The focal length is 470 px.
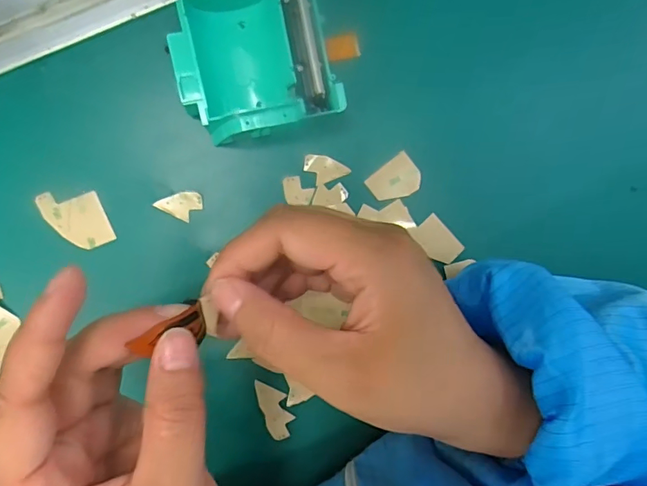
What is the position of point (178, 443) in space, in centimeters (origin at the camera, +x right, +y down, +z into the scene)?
(-5.0, 6.9, 16.2)

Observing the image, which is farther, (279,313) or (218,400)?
(218,400)

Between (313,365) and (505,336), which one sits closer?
(313,365)

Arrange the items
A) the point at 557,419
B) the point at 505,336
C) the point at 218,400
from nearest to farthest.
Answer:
1. the point at 557,419
2. the point at 505,336
3. the point at 218,400

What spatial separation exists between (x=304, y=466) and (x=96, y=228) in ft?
0.610

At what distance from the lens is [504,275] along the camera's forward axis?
203 mm

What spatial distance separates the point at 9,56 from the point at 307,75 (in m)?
0.164

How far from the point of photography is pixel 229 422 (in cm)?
27.8

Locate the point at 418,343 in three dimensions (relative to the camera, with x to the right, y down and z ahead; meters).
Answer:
(0.033, 0.035, 0.163)

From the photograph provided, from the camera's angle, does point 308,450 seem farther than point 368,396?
Yes

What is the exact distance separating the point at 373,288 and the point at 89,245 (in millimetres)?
181

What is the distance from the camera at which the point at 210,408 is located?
0.276 meters

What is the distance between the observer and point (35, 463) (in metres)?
0.155

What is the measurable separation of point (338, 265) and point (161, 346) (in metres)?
0.070

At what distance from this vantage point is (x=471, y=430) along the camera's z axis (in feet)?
0.587

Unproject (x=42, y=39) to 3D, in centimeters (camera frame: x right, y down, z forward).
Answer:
(-15.2, -11.0, 26.1)

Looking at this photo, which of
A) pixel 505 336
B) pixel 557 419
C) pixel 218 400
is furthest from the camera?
pixel 218 400

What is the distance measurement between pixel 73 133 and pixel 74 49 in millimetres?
48

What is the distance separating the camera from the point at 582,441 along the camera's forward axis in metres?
0.166

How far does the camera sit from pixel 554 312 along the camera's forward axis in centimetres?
18.1

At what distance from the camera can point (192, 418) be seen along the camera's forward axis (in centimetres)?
16.6

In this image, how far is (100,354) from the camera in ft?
0.560

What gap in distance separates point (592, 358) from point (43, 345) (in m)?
0.195
